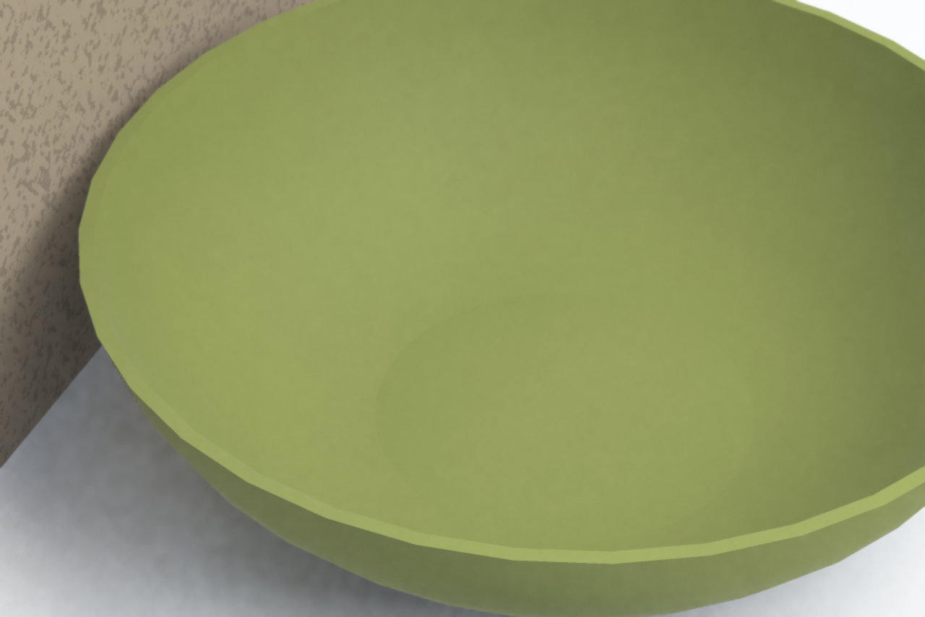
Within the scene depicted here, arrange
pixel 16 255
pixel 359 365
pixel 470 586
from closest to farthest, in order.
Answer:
pixel 470 586
pixel 16 255
pixel 359 365

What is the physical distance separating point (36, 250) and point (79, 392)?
4.1cm

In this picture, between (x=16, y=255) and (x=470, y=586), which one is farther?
(x=16, y=255)

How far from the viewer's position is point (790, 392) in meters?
0.562

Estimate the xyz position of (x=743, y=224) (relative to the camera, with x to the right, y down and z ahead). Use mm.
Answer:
(62, -19, 593)

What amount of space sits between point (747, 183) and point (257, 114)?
0.109m

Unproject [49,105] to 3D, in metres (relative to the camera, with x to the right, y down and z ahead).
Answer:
(-0.081, -0.040, 0.530)

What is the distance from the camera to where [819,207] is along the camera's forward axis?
1.921 ft

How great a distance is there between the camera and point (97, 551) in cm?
53.1

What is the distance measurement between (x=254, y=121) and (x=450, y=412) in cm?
7.9

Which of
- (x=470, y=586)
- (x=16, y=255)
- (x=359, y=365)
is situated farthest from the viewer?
(x=359, y=365)

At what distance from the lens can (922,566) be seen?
529 mm

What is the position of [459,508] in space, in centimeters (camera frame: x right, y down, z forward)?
(-0.1, 4.0, 53.5)

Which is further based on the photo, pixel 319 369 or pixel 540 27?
pixel 540 27

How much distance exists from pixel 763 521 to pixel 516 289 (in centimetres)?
8.9

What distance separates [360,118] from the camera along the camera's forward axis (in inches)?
23.47

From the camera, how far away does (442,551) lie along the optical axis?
45.6cm

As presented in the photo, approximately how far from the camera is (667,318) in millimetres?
583

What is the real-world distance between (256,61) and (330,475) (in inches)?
3.83

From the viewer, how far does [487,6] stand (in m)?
0.602

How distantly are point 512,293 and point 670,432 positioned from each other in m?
0.056

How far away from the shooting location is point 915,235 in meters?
0.567
